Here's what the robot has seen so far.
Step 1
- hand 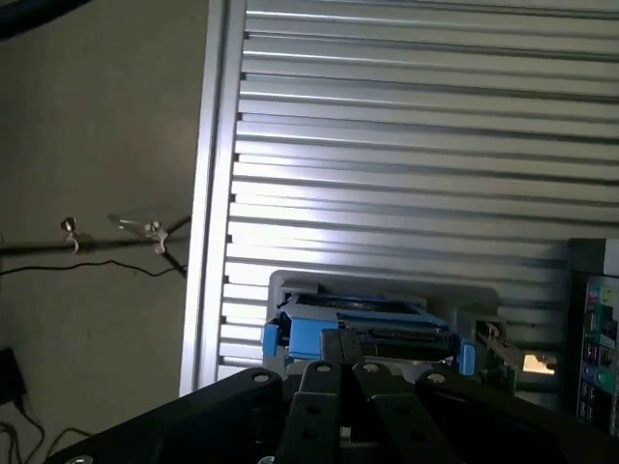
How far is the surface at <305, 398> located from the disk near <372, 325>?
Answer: 0.140 m
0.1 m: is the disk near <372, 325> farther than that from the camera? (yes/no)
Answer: yes
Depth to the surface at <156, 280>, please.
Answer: 1.236 m
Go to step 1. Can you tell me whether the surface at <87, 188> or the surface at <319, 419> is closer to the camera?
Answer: the surface at <319, 419>
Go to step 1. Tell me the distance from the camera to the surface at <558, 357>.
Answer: 0.359 m
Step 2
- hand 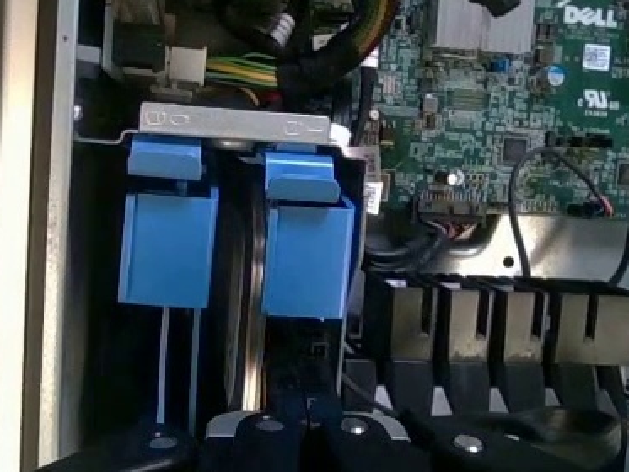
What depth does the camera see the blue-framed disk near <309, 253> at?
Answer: 0.161 m
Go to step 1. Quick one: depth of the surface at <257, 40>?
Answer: 0.376 m
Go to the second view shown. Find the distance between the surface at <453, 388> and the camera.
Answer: 0.240 m
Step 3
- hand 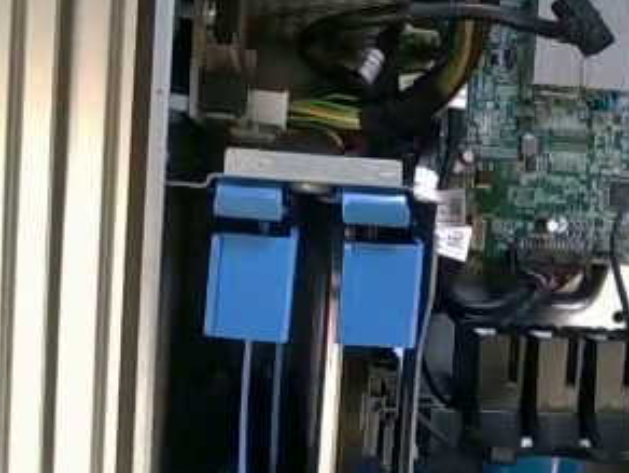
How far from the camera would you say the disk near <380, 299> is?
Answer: 0.217 m
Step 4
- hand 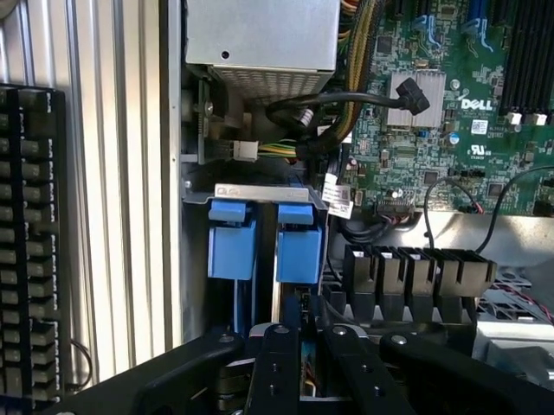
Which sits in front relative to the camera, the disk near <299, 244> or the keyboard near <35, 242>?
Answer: the disk
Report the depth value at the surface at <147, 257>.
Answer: 0.344 m
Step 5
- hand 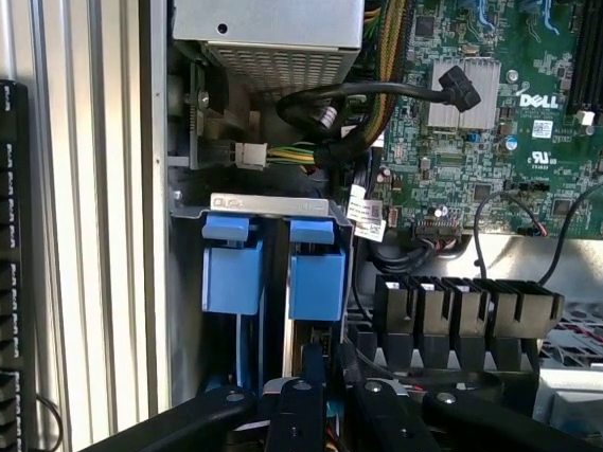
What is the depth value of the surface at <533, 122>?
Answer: 0.291 m
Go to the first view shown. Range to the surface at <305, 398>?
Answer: 0.089 m
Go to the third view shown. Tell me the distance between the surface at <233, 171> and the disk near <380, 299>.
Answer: 0.049 m
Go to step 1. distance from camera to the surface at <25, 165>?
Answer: 1.292 m
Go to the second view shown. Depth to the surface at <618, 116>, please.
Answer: 0.325 m
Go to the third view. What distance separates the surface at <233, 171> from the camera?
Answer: 0.212 m
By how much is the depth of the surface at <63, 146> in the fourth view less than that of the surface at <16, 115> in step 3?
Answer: 0.061 m
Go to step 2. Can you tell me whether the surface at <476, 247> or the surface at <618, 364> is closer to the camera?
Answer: the surface at <618, 364>
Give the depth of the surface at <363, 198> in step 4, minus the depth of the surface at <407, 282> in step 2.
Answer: 0.057 m
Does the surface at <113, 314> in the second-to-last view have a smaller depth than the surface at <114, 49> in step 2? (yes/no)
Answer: no
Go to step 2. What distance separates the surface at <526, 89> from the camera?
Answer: 0.314 m
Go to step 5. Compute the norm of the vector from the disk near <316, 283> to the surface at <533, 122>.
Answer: 0.221 m
